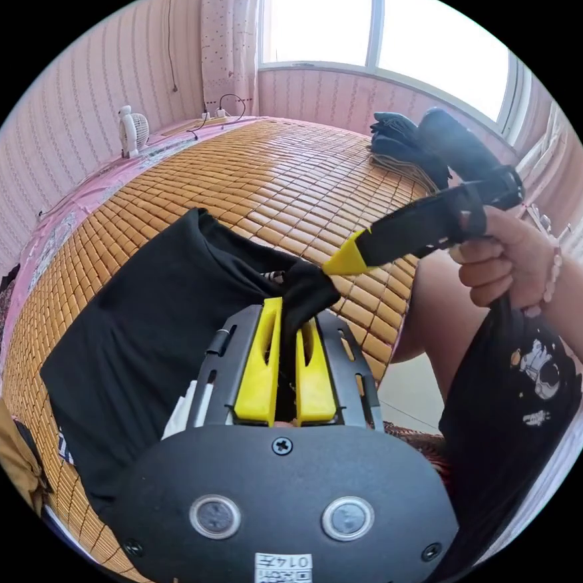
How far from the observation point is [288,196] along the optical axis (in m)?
0.336

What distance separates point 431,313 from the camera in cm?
22.1

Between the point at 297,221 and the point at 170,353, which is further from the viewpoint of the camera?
the point at 297,221

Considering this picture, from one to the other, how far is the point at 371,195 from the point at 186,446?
17.84 inches

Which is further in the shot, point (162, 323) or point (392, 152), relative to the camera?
point (392, 152)

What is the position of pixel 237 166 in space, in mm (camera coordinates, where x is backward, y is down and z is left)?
(-422, -329, 142)

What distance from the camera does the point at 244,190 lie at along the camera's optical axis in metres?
0.347

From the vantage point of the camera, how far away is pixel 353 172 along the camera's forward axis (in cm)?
40.6

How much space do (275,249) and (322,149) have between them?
1.550ft

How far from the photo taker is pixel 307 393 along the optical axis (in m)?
0.065

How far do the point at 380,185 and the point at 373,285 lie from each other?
30.8 cm

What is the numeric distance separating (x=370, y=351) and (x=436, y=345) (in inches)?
4.52

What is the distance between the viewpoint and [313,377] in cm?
7.1

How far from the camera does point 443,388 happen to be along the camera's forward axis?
0.192 m

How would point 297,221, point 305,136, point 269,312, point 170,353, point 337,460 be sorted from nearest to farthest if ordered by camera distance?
point 337,460 < point 269,312 < point 170,353 < point 297,221 < point 305,136

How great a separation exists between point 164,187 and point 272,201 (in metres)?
0.320

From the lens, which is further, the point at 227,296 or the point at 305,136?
the point at 305,136

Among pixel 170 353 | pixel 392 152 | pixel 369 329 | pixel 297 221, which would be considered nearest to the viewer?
pixel 170 353

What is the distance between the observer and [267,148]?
495mm

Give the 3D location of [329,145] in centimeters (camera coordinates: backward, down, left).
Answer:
(-52.6, -50.1, -12.8)

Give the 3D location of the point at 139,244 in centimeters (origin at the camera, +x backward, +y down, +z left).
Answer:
(-27.8, -9.1, 28.5)

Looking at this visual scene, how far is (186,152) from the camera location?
52.3 cm

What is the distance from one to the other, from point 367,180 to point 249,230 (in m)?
0.326
